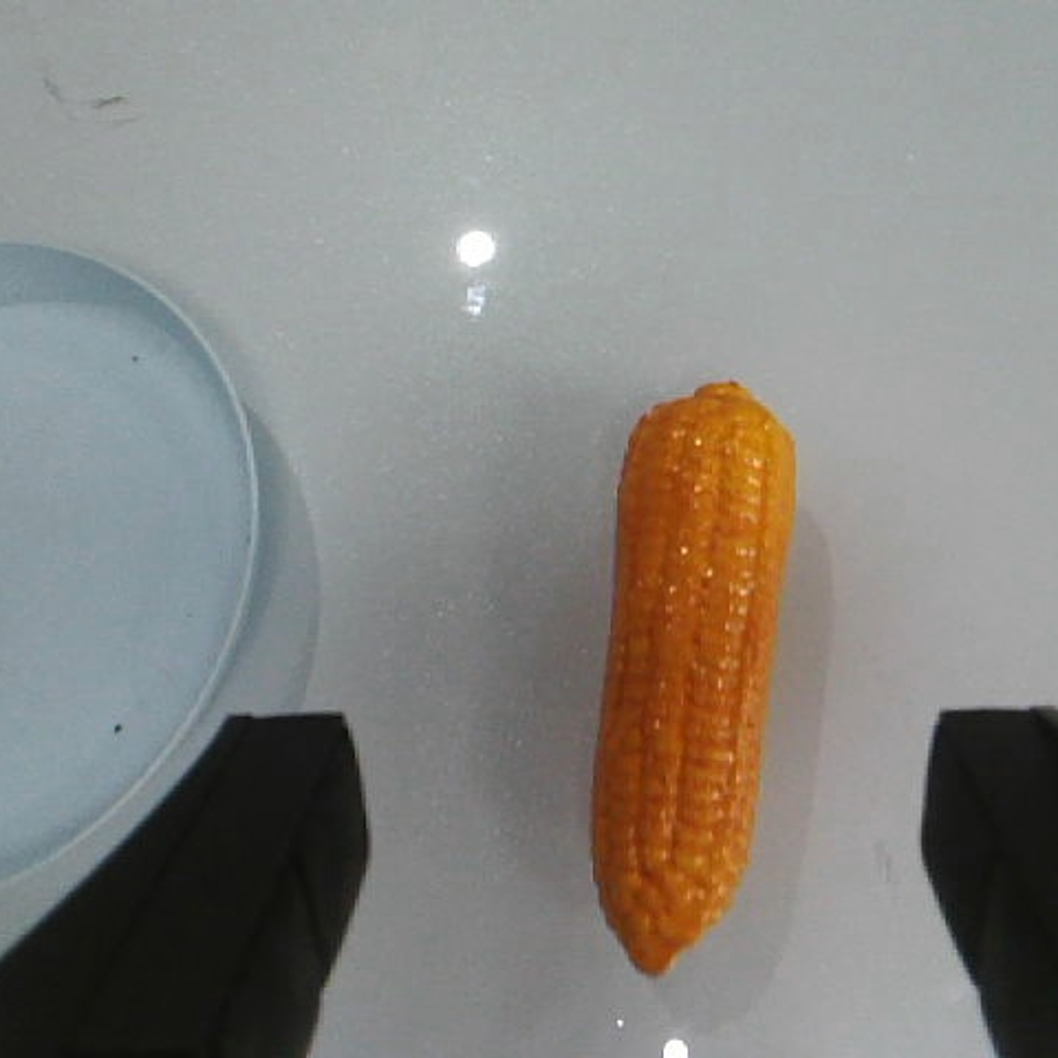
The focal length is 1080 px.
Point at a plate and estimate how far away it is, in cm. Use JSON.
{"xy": [87, 468], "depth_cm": 31.9}
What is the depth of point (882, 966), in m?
0.27
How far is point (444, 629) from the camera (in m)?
0.30
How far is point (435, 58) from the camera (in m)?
0.35
